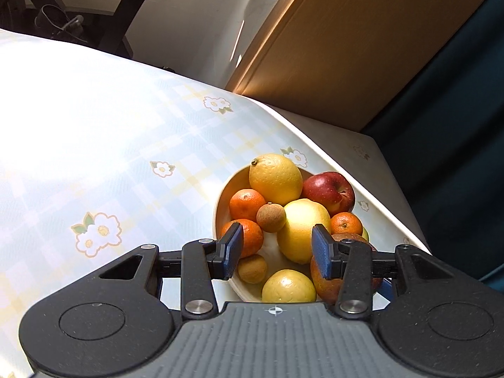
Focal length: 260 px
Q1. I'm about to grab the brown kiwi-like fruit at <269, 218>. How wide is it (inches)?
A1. The brown kiwi-like fruit at <269, 218> is approximately 1.0 inches in width.

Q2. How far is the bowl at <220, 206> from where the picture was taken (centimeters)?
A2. The distance between the lens and the bowl at <220, 206> is 21.9 centimeters.

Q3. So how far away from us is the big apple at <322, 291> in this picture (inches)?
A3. The z-distance from the camera to the big apple at <322, 291> is 7.7 inches.

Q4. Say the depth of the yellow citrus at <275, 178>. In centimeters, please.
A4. From the viewpoint of this photo, the yellow citrus at <275, 178> is 24.6 centimeters away.

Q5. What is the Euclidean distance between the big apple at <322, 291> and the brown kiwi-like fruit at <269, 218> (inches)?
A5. The distance from the big apple at <322, 291> to the brown kiwi-like fruit at <269, 218> is 3.0 inches.

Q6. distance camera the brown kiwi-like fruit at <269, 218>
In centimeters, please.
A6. The brown kiwi-like fruit at <269, 218> has a depth from the camera of 21.4 centimeters.

